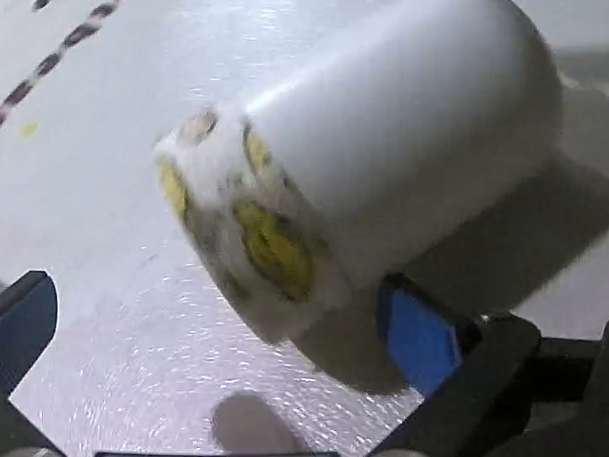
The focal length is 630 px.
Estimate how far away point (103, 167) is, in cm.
27.8
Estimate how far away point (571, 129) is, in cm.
17.0
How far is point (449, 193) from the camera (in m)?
0.134
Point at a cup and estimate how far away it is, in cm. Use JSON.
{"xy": [368, 172], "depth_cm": 13.0}
